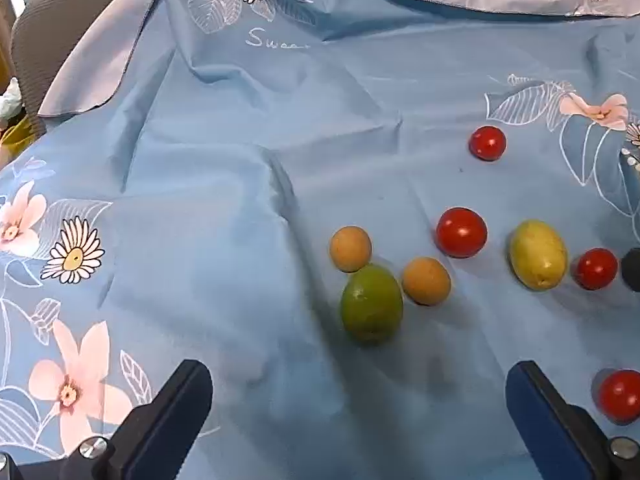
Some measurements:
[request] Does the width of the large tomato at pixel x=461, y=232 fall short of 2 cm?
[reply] No
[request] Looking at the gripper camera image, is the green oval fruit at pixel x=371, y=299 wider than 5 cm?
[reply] No
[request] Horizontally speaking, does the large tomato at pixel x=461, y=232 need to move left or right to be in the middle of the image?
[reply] Left
